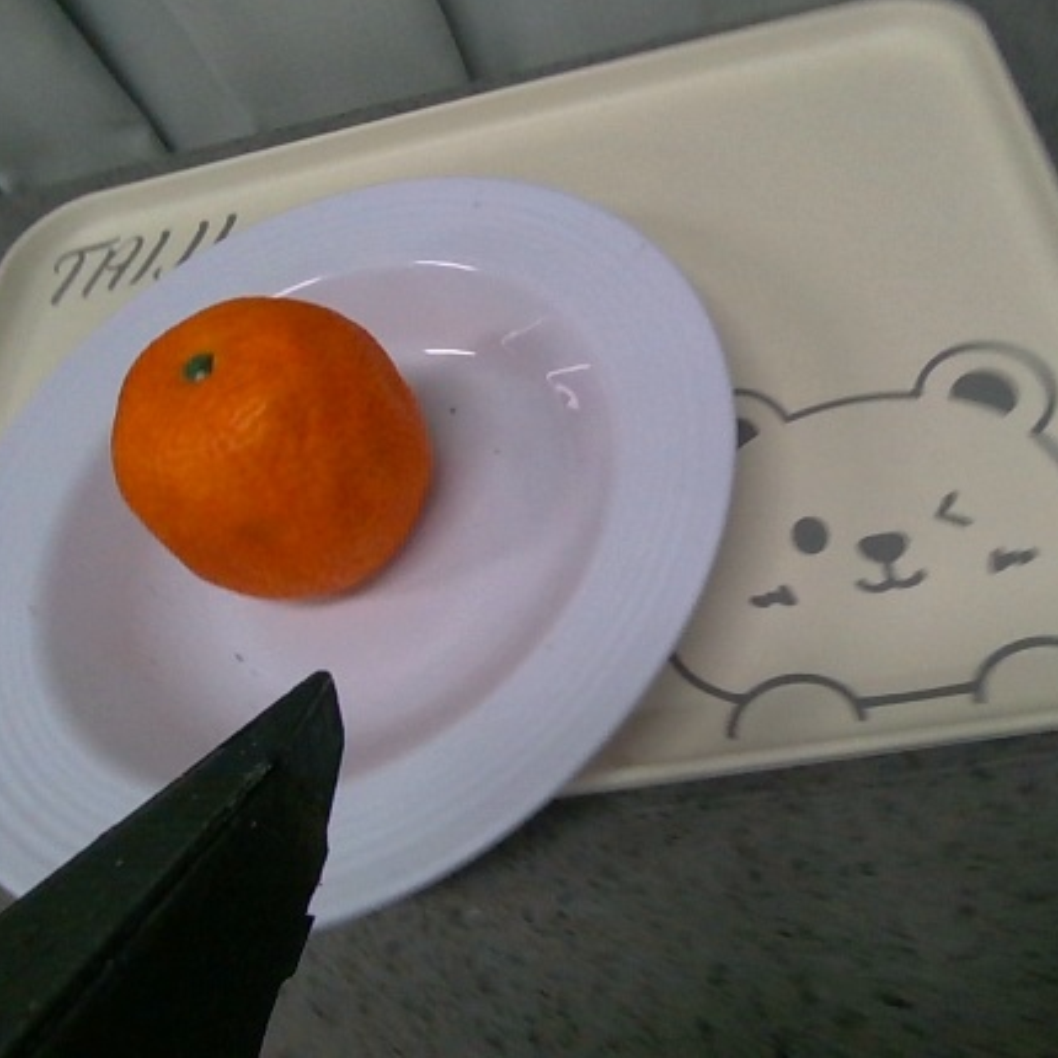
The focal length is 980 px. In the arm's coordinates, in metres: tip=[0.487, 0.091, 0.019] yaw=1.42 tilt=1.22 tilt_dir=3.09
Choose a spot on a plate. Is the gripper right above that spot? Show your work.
Plate: at (82, 665)
Where the gripper would land: (830, 973)
Gap right in the picture: about -0.179 m
Gap up in the picture: about 0.072 m
Picture right, in the arm's axes = (cos(yaw), sin(yaw)) = (cos(1.42), sin(1.42)) = (0.150, 0.989)
Picture up, in the arm's axes = (-sin(yaw), cos(yaw)) = (-0.989, 0.150)
Move = gap right * picture right + gap up * picture up = -0.179 * (0.150, 0.989) + 0.072 * (-0.989, 0.150) = (-0.098, -0.166) m
Goal = tip + move = (0.487, 0.091) + (-0.098, -0.166) = (0.389, -0.075) m
Length of the move = sqrt((-0.098)^2 + (-0.166)^2) = 0.193 m
Lined up (within 0.02 m)? 0.193 >= 0.02, so no
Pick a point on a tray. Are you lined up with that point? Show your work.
Tray: at (978, 542)
Where the gripper would land: (830, 973)
Gap right in the picture: about 0.046 m
Gap up in the picture: about 0.091 m
Picture right, in the arm's axes = (cos(yaw), sin(yaw)) = (cos(1.42), sin(1.42)) = (0.150, 0.989)
Picture up, in the arm's axes = (-sin(yaw), cos(yaw)) = (-0.989, 0.150)
Move = gap right * picture right + gap up * picture up = 0.046 * (0.150, 0.989) + 0.091 * (-0.989, 0.150) = (-0.083, 0.059) m
Goal = tip + move = (0.487, 0.091) + (-0.083, 0.059) = (0.404, 0.150) m
Length of the move = sqrt((-0.083)^2 + 0.059^2) = 0.102 m
Lined up (within 0.02 m)? 0.102 >= 0.02, so no
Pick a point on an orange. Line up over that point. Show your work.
Orange: at (274, 461)
Where the gripper would land: (830, 973)
Gap right in the picture: about -0.105 m
Gap up in the picture: about 0.092 m
Picture right, in the arm's axes = (cos(yaw), sin(yaw)) = (cos(1.42), sin(1.42)) = (0.150, 0.989)
Picture up, in the arm's axes = (-sin(yaw), cos(yaw)) = (-0.989, 0.150)
Move = gap right * picture right + gap up * picture up = -0.105 * (0.150, 0.989) + 0.092 * (-0.989, 0.150) = (-0.107, -0.090) m
Goal = tip + move = (0.487, 0.091) + (-0.107, -0.090) = (0.380, 0.001) m
Length of the move = sqrt((-0.107)^2 + (-0.090)^2) = 0.140 m
Lined up to begin with (within 0.02 m)? 0.140 >= 0.02, so no
